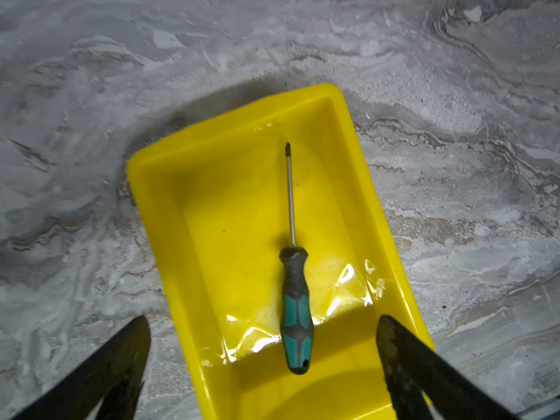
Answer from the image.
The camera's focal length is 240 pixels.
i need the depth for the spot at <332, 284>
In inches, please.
About 10.0 in.
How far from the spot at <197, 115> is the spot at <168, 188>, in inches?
About 3.3 in.
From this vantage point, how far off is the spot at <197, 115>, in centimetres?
Approximately 25.2 cm.
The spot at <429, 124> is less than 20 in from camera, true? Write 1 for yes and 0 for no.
1
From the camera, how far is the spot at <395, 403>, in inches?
Depth: 3.5 in.
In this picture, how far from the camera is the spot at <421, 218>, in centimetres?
The spot at <421, 218> sits about 26.7 cm away.
